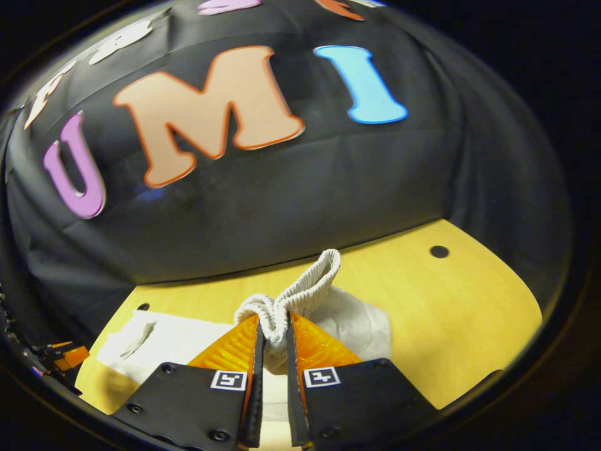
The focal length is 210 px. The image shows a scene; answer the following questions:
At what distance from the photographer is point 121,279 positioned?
464 mm

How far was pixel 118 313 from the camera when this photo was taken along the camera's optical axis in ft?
1.25

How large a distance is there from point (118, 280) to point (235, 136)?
26.48 inches

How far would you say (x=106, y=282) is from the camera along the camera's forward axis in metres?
0.45

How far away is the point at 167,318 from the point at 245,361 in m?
0.46

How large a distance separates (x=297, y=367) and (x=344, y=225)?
19.32 inches

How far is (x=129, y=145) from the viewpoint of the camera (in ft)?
1.03

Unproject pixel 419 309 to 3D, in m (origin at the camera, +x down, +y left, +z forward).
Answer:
(0.185, -0.249, 0.323)

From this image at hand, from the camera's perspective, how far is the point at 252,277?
1.743 feet

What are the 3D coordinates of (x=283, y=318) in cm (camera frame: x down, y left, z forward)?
(7.2, 1.0, 12.3)

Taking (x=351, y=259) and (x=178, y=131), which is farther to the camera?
(x=351, y=259)

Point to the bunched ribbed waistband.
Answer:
[302,294]

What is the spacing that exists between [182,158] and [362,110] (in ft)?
1.50

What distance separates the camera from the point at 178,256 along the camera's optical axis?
0.49 metres

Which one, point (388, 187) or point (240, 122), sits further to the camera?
point (388, 187)

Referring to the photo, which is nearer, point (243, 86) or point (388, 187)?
point (243, 86)

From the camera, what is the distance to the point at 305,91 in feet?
1.22

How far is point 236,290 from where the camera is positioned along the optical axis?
0.48 m
